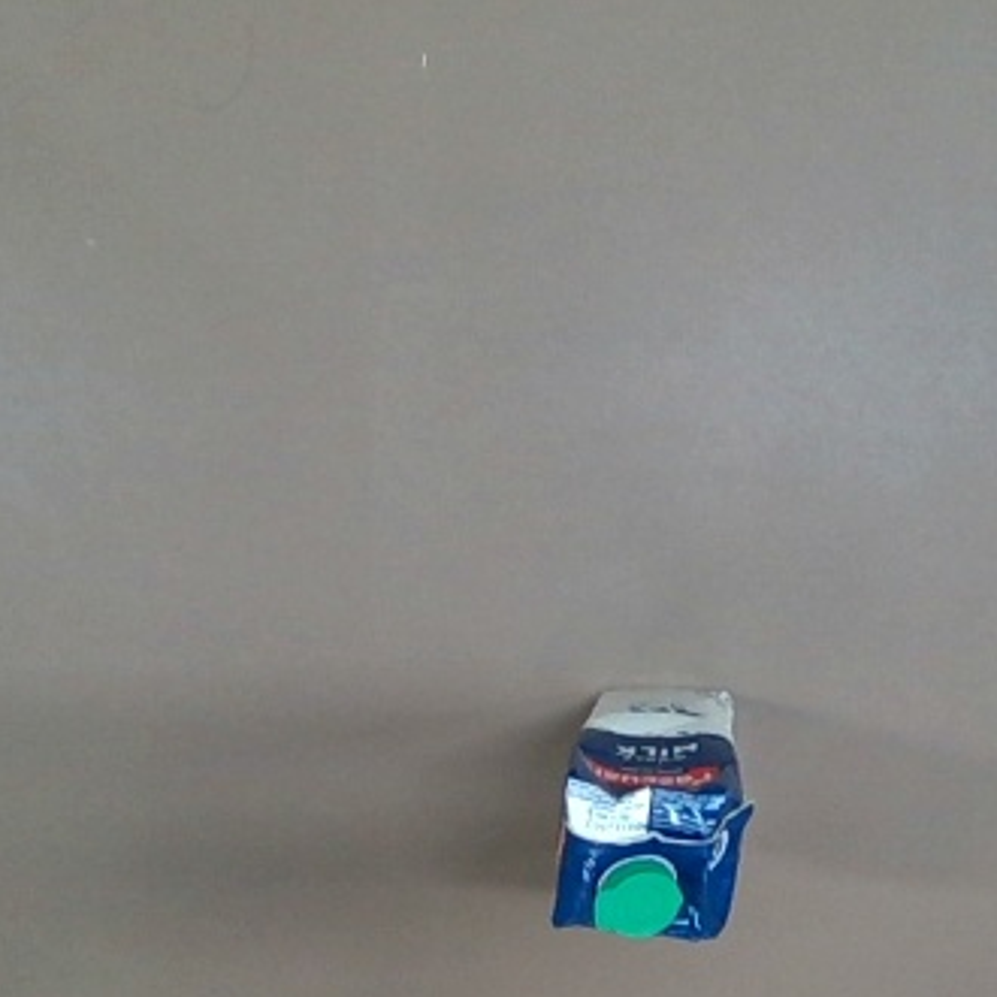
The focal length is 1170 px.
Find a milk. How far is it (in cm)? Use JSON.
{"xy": [648, 850], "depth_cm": 45.0}
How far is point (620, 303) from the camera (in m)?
0.618
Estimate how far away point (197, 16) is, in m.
0.607
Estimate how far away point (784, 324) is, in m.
0.616
